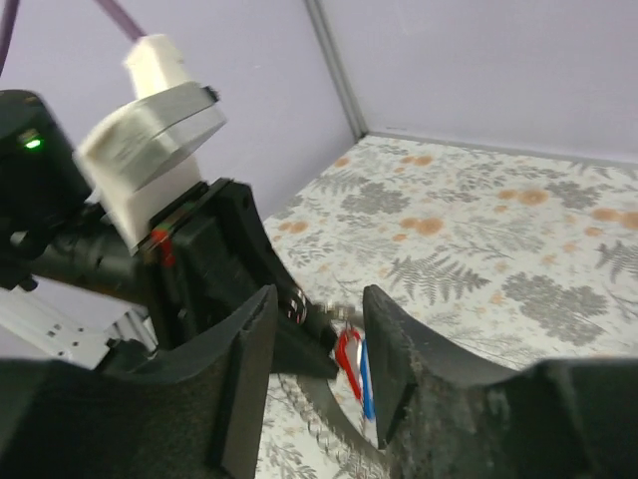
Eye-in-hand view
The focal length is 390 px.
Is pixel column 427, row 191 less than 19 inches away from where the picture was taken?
nope
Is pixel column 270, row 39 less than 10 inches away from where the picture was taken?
nope
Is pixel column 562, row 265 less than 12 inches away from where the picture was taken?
nope
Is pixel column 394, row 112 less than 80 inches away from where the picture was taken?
yep
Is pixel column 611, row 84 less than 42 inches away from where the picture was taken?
yep
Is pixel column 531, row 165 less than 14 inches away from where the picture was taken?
nope
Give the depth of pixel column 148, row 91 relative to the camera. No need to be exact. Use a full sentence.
Pixel column 148, row 91 appears at a camera distance of 7 inches.
